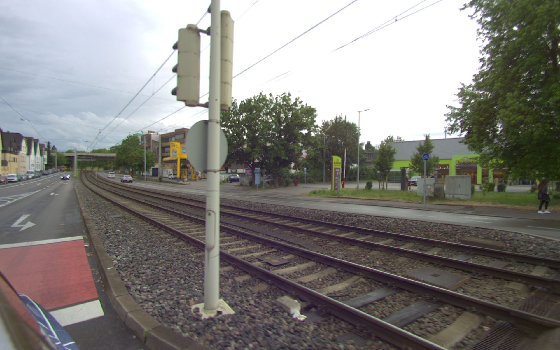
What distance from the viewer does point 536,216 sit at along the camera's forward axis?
508 inches

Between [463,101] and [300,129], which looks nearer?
[463,101]

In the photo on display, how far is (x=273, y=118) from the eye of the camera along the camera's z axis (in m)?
37.6

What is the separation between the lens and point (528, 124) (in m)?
13.7

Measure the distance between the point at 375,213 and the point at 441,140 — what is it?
45.8 meters

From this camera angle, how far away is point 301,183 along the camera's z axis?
48.3 m

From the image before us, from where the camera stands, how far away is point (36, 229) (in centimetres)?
851

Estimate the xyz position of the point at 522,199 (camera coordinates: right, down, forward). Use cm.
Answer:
(1469, 149, 1729)

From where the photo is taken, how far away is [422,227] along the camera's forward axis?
27.9 ft

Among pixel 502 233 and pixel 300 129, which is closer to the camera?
pixel 502 233

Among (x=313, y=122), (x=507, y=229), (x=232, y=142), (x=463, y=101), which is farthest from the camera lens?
(x=313, y=122)

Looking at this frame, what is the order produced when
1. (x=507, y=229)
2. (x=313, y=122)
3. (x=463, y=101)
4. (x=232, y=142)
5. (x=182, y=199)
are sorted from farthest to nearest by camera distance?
(x=313, y=122), (x=232, y=142), (x=182, y=199), (x=463, y=101), (x=507, y=229)

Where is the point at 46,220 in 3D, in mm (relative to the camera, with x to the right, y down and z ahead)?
(-8227, 1614, 10430)

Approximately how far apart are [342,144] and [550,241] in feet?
162

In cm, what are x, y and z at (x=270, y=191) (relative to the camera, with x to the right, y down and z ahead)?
(-61, 197, 3320)

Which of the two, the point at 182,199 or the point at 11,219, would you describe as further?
the point at 182,199

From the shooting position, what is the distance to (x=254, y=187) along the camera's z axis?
38.1 metres

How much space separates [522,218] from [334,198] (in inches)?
476

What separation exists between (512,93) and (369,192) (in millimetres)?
11712

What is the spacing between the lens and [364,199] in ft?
68.7

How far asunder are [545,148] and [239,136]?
29.3 meters

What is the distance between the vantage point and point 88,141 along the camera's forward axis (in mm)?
34898

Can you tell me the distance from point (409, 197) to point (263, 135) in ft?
67.1
